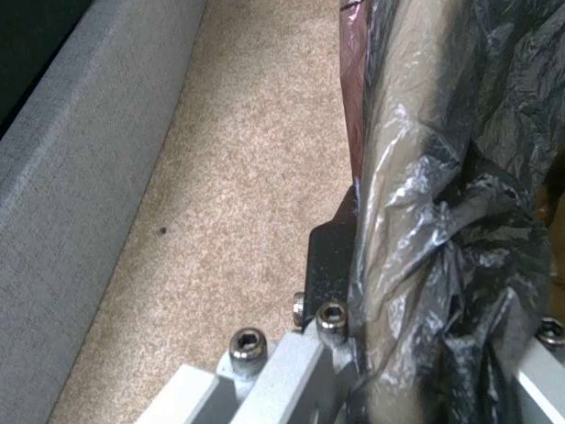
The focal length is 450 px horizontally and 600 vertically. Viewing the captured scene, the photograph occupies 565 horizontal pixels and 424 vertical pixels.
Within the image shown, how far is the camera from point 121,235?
641 millimetres

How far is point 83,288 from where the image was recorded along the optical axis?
0.58m

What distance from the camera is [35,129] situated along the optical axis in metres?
0.51

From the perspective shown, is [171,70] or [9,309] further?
[171,70]

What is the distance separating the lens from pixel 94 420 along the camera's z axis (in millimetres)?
547

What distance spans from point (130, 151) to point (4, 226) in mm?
197

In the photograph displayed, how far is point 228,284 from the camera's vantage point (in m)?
0.58

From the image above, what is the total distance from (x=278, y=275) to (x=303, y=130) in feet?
0.59

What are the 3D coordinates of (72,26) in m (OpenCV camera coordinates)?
(-0.249, -0.168, 0.562)

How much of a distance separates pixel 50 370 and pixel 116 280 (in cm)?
11.1

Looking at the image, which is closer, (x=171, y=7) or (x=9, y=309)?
(x=9, y=309)

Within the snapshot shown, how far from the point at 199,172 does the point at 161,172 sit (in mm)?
60

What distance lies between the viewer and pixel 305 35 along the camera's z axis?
76.6cm

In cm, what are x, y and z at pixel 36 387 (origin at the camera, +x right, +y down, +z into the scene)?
(-26.6, 14.3, 53.3)

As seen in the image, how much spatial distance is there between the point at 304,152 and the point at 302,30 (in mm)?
213

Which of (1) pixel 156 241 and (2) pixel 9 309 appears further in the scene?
(1) pixel 156 241

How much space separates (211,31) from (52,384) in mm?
492

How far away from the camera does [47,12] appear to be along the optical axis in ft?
1.72

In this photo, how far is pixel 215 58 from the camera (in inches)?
30.93

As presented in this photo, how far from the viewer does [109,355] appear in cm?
58.1

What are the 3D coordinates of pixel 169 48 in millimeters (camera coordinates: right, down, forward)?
(-174, -193, 717)
